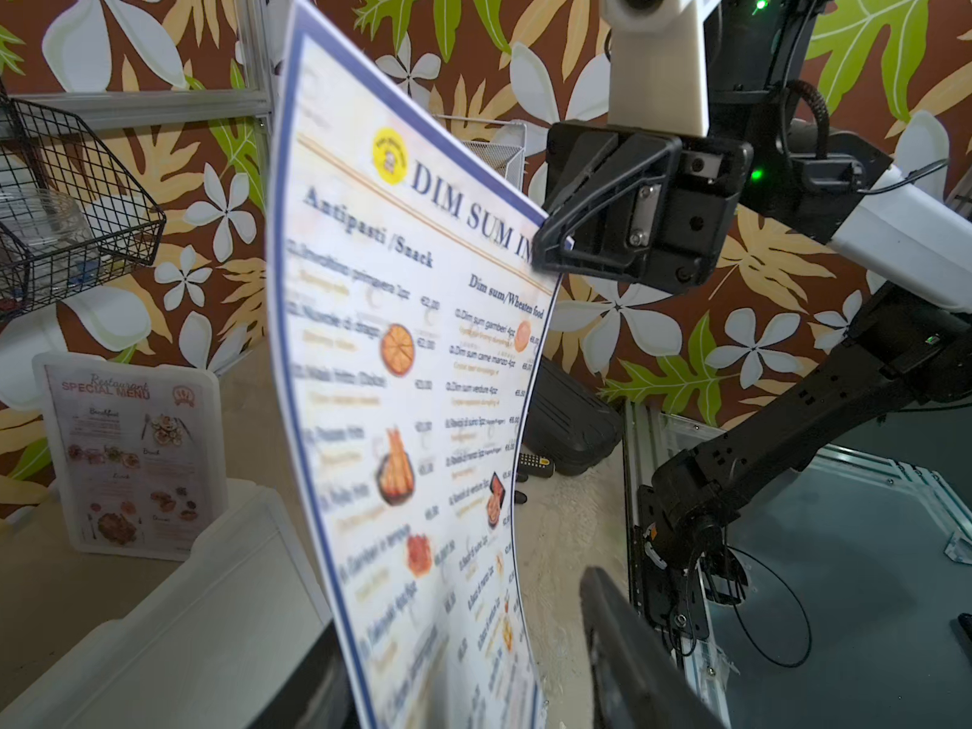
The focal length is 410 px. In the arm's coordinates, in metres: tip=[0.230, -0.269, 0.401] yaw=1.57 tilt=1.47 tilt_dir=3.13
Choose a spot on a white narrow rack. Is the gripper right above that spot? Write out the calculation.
White narrow rack: at (189, 598)
Where the gripper would land: (472, 663)
Offset right in the picture: about -0.170 m
Offset up in the picture: about 0.091 m
Picture right, in the arm's axes = (cos(yaw), sin(yaw)) = (cos(1.57), sin(1.57)) = (0.001, 1.000)
Picture up, in the arm's axes = (-sin(yaw), cos(yaw)) = (-1.000, 0.001)
Move = offset right * picture right + offset up * picture up = -0.170 * (0.001, 1.000) + 0.091 * (-1.000, 0.001) = (-0.091, -0.170) m
New position = tip + move = (0.230, -0.269) + (-0.091, -0.170) = (0.139, -0.439) m
Length of the move = sqrt((-0.091)^2 + (-0.170)^2) = 0.193 m
Lined up (within 0.02 m)? 0.193 >= 0.02, so no
